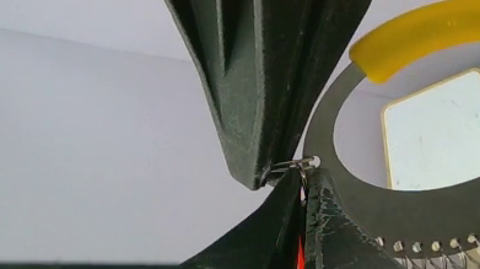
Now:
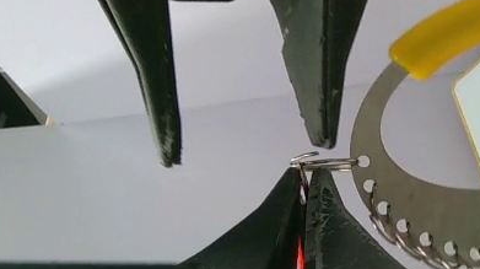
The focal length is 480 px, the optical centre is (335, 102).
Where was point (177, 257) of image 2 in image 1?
[58, 206]
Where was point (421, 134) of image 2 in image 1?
[342, 145]
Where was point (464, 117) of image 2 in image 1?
[386, 141]
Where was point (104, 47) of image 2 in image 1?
out of view
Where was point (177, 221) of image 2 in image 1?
[67, 167]
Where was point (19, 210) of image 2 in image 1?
out of view
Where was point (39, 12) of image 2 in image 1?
out of view
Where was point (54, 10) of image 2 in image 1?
out of view
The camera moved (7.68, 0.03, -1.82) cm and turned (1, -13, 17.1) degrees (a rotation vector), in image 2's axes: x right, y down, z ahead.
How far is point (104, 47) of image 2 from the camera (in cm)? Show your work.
Same point in image 1: out of view, so can't triangulate
Depth ≈ 79.2 cm
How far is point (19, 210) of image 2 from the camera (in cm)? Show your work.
Same point in image 1: out of view, so can't triangulate
Depth ≈ 81.7 cm
